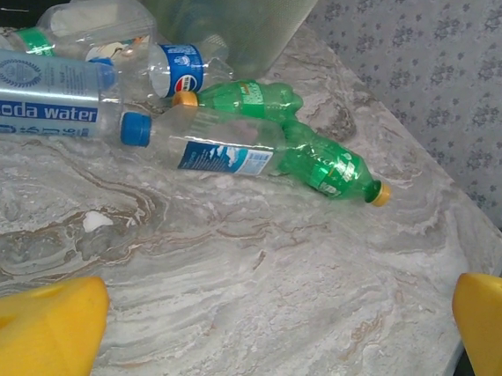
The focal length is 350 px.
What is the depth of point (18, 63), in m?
0.27
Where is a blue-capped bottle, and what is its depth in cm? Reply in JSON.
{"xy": [39, 94], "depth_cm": 26.4}
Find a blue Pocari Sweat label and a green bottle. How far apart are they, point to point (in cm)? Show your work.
Blue Pocari Sweat label: pixel (202, 156), depth ≈ 33.0 cm
Green bottle: pixel (333, 169), depth ≈ 39.3 cm
Offset in the image plane ≈ 13.6 cm
Depth offset = 39.3 - 33.0 = 6.3 cm
Straight-line distance = sqrt(offset in the image plane^2 + depth offset^2) = sqrt(13.6^2 + 6.3^2) = 15.0 cm
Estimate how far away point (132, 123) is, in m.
0.31
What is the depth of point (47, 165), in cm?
28.8
